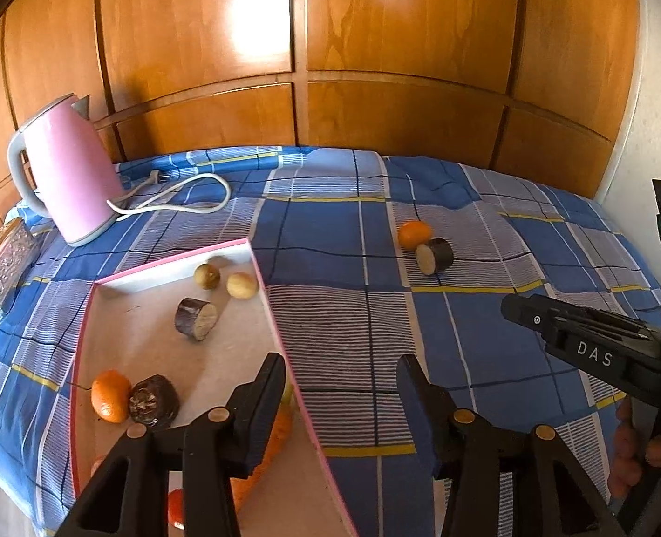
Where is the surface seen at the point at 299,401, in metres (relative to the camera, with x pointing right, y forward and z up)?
(-0.019, 0.162, -0.081)

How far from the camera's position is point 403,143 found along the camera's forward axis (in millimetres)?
476

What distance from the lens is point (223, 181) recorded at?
40.4cm

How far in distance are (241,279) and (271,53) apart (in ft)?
1.237

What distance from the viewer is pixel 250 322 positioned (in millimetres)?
236

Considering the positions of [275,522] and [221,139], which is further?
[221,139]

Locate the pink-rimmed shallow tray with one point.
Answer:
[242,340]

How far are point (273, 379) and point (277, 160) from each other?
0.453 metres

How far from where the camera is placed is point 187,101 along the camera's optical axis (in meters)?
0.401

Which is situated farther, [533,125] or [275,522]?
[533,125]

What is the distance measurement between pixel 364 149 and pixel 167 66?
1.311 ft

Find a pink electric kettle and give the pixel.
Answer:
(70, 170)

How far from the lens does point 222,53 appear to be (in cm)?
34.9

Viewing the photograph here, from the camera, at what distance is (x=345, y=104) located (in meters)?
0.430

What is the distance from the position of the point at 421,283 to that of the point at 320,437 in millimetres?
178

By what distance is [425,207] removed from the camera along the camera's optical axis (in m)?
0.374

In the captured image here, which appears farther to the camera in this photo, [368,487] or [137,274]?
[137,274]

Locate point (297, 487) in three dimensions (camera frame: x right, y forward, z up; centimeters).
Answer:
(-2.2, 14.2, -13.8)

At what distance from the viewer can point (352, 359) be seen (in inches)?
8.57
